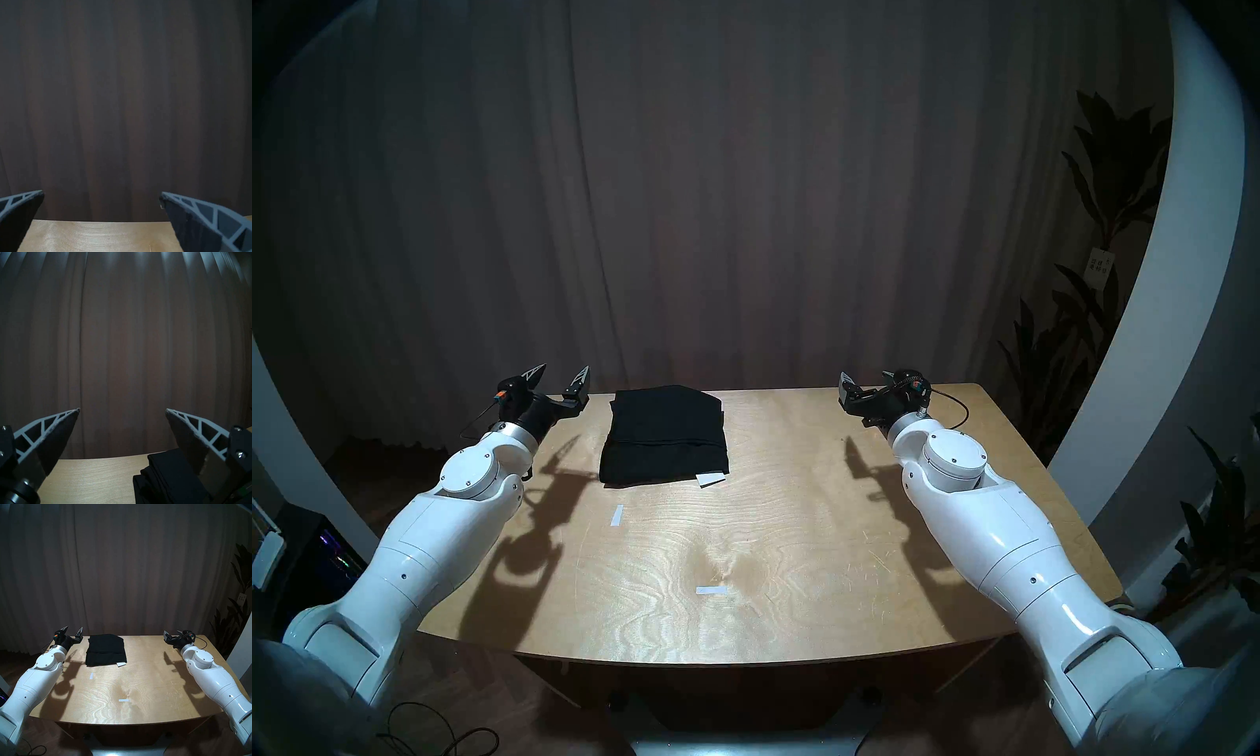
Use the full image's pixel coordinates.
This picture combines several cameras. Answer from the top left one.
Roughly how far is point [64, 169] from point [204, 158] in the actual scene (inches)? Digits only. Answer: 27.5
From the camera's point of view, is point [204, 158] more than 70 inches away? Yes or no? Answer: No.
Could you tell me how far apart point [196, 194] and point [22, 149] really are (inches)? Digits only. Answer: 37.0
